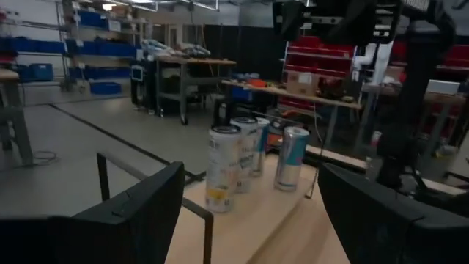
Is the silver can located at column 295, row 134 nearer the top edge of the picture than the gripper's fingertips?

Yes.

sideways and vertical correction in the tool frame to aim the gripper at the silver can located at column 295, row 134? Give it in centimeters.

Go 11.1 cm right and 11.1 cm down.

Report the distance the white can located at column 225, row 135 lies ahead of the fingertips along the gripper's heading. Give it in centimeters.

That'd be 26.6 cm.

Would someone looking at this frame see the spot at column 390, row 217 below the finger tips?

Yes.

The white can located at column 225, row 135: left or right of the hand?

Left for the white can located at column 225, row 135.

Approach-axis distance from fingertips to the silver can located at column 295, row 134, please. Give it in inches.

Looks like 14.2 in.

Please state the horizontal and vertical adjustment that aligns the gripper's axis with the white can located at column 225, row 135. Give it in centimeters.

Shift 2.8 cm left and 7.8 cm down.

